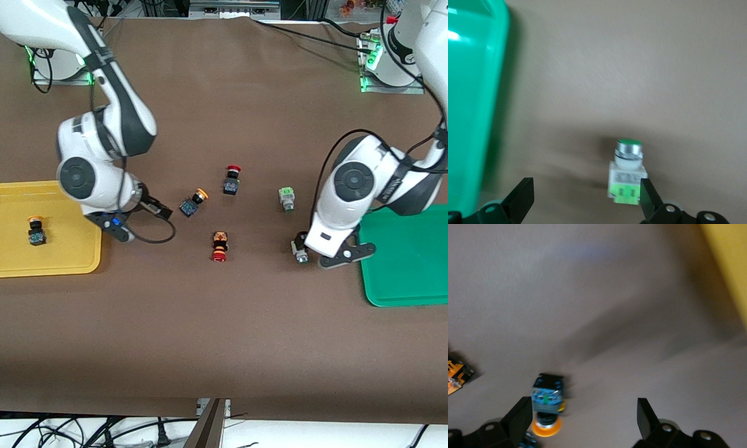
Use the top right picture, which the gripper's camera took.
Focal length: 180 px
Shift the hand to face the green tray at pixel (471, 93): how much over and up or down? 14 centimeters to the left and 8 centimeters up.
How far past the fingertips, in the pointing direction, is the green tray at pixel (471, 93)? 5 centimeters.
